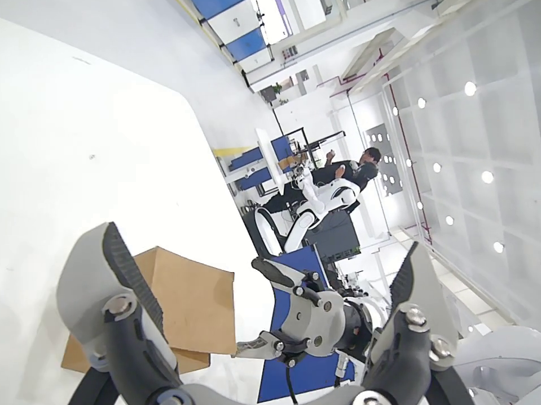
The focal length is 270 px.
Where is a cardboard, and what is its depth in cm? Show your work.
Pixel: (193, 294)
Opposite edges: (180, 255), (218, 353)
Size in pixels = sqrt((218 - 180)^2 + (353 - 255)^2) = 105 px
Actual size: about 8.8 cm
Depth = focal length * actual size / size in pixels = 270 * 8.8 / 105 = 22.6 cm
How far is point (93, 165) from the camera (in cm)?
29.6
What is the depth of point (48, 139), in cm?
24.8
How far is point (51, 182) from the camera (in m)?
0.237
